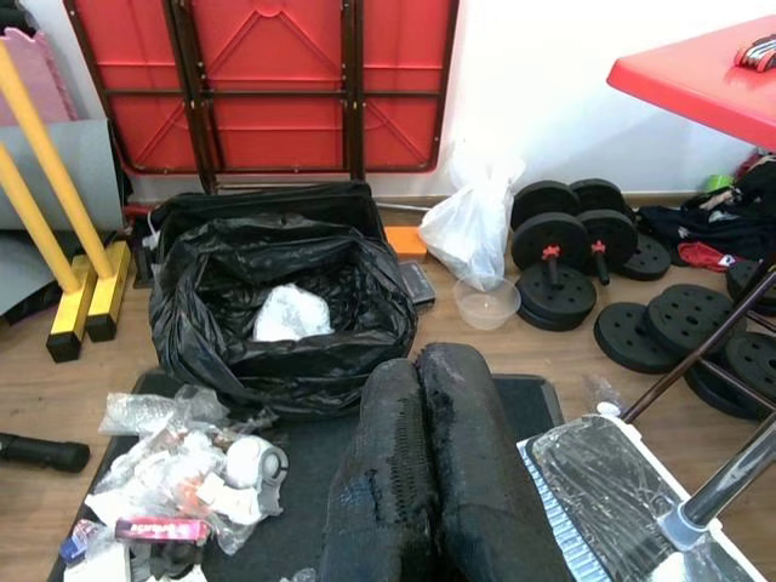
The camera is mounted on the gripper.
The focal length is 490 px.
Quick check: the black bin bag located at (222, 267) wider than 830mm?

no

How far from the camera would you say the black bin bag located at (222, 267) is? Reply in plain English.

The black bin bag located at (222, 267) appears at a camera distance of 103.1cm.

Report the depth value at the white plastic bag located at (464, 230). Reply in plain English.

The range from the camera to the white plastic bag located at (464, 230) is 131.0cm.

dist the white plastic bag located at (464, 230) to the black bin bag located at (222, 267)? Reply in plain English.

The distance from the white plastic bag located at (464, 230) to the black bin bag located at (222, 267) is 62.5cm.

